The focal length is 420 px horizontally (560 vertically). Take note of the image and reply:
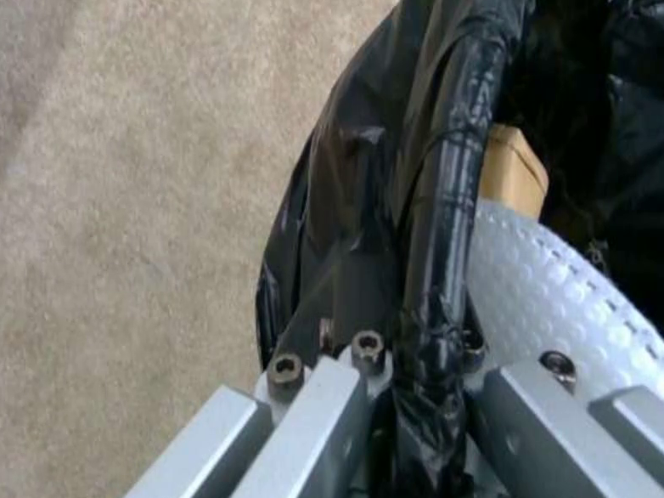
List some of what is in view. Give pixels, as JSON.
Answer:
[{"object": "black bag liner", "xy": [427, 219]}]

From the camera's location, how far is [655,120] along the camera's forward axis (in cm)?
18.3

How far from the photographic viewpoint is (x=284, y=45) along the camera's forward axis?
634mm

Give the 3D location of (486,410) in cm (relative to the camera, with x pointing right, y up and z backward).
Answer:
(3.4, -2.6, -8.9)

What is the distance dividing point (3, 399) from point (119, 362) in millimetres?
91

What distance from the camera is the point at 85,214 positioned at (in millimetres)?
438

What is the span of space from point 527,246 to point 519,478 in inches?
2.03

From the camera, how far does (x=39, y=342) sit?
15.68 inches

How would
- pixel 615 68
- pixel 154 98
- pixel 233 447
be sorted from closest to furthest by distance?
pixel 233 447 < pixel 615 68 < pixel 154 98

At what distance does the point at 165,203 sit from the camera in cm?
47.8

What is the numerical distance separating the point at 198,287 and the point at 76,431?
15.1cm

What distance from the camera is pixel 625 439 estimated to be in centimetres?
7.3

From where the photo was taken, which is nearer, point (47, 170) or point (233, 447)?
point (233, 447)

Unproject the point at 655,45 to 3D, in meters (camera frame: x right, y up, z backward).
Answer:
(0.136, 0.064, -0.168)

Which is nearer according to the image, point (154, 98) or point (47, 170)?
point (47, 170)

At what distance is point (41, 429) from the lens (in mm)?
390

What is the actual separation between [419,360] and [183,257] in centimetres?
43.3

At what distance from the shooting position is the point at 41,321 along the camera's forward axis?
0.402 metres
